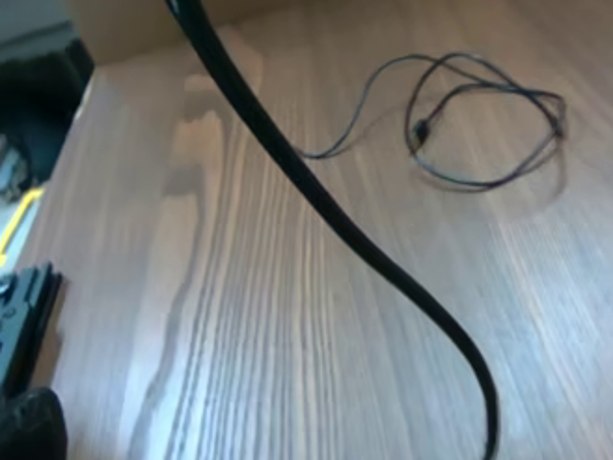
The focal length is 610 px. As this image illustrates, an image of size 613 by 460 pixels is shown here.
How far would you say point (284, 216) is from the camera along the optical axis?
49.4 cm

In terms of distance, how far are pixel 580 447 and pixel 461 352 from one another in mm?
83

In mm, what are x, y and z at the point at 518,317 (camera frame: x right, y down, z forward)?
(130, 53, 362)

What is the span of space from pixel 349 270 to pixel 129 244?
21.0cm

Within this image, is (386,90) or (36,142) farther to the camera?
(36,142)

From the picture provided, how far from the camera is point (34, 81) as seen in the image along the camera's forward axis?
7.378 feet

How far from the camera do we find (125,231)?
21.66 inches

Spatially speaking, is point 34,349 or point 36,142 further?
point 36,142

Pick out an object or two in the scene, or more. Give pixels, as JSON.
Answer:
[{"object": "taut cable", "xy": [340, 222]}]

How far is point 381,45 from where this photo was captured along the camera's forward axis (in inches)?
24.82

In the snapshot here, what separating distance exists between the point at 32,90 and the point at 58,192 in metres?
1.873

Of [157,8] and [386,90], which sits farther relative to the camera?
[157,8]

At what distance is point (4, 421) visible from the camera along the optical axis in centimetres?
8.4

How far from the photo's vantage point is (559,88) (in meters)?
0.493

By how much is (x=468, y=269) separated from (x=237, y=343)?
0.165 meters

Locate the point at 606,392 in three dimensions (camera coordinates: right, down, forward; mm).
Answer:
(161, 87, 314)

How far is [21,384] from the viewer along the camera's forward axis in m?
0.452

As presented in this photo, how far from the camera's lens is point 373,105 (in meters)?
0.561
